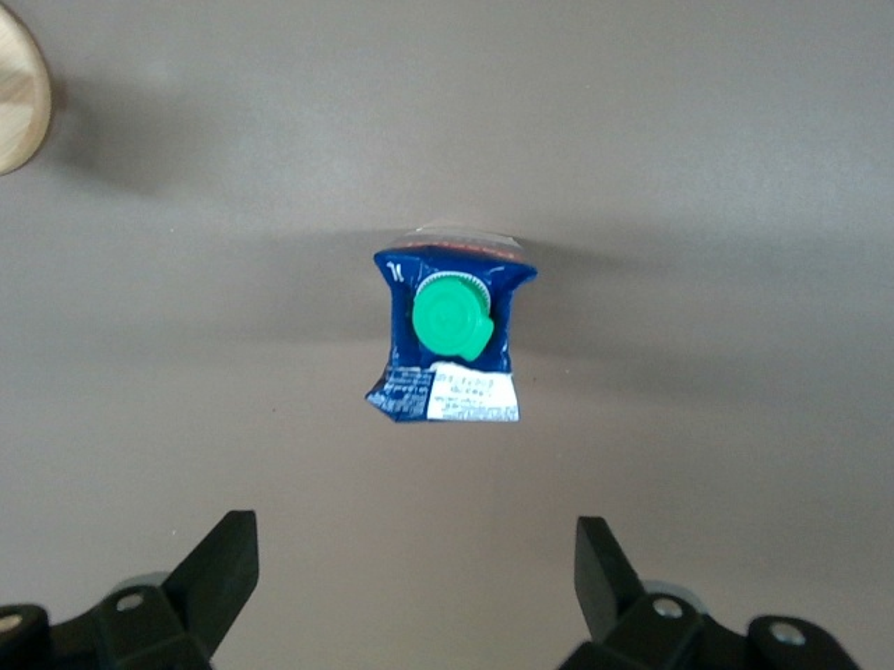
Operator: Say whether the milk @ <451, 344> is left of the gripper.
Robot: nope
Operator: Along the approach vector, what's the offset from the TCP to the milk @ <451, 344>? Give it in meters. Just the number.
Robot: 0.060
